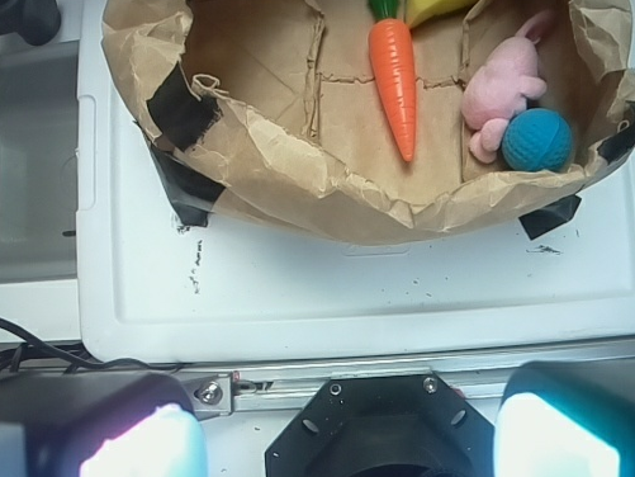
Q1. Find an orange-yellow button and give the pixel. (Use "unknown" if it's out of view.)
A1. unknown

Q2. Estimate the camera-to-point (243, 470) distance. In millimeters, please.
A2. 269 mm.

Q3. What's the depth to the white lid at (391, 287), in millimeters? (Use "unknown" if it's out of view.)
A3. 275 mm.

